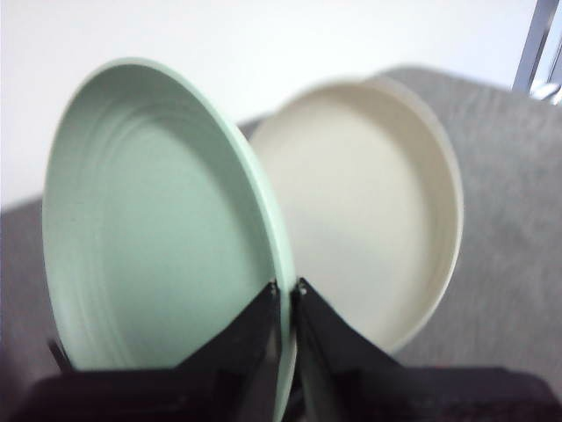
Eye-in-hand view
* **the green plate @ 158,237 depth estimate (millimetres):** 195
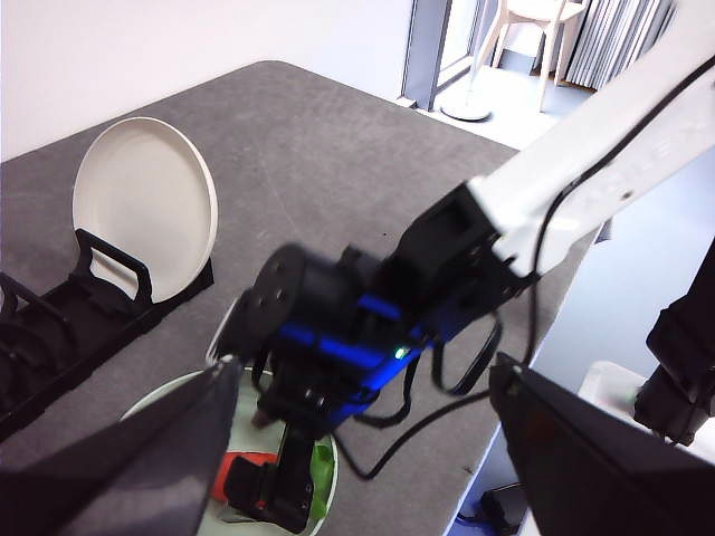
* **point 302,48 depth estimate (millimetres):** 1319
